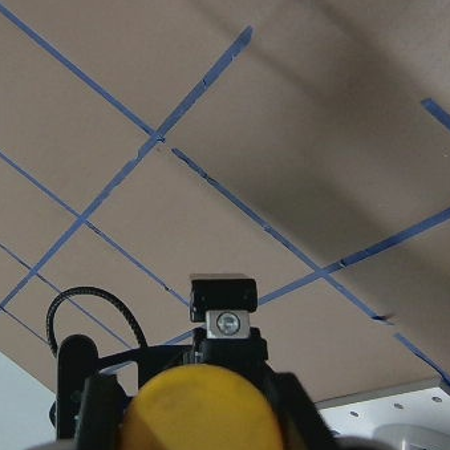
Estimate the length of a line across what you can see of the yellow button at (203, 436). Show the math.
True size ~ 3.6 cm
Opposite edges: (121, 436), (280, 436)
Size in the image = 280 - 121 = 159 px
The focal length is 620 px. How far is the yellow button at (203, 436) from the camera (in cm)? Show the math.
Distance from the camera = focal length * true size / size in the image = 620 * 3.6 / 159 = 14.0 cm
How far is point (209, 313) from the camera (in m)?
0.221
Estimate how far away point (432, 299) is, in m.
0.628
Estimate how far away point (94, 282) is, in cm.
95.9
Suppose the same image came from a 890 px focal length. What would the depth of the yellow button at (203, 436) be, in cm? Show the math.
Distance from the camera = focal length * true size / size in the image = 890 * 3.6 / 159 = 20.2 cm
